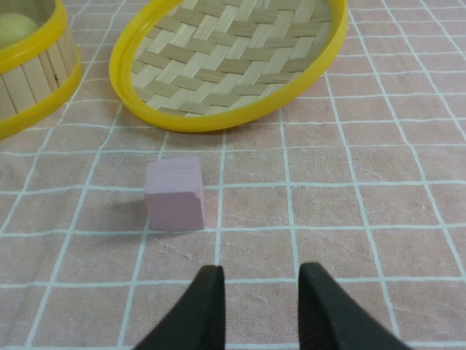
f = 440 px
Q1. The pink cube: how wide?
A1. 3.5 centimetres

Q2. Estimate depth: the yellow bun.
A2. 39.2 centimetres

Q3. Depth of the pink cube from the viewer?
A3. 26.5 centimetres

